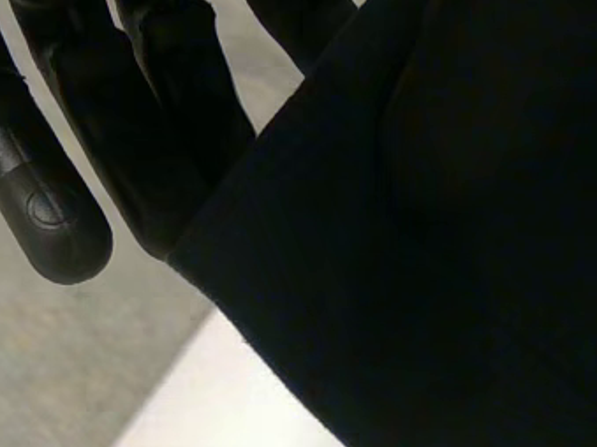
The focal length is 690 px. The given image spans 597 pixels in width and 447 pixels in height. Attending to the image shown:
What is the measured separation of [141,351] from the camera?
22.34 inches

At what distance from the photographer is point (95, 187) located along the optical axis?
0.550 metres

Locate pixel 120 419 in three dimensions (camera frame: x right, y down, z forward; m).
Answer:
(-0.150, 0.166, 0.564)

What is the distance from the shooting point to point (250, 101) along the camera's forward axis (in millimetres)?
591

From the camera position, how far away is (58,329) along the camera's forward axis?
21.34 inches

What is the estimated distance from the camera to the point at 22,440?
0.536m

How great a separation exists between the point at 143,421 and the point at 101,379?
0.051 m

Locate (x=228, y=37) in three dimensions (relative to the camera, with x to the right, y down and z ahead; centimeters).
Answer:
(-5.9, -15.3, 58.0)

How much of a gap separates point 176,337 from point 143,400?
6.1 cm

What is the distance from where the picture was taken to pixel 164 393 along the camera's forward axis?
550 mm

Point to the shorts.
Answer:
[529,284]

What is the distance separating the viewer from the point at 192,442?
0.438 metres

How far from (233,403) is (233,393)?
0.45 inches

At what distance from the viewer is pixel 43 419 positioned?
542 millimetres
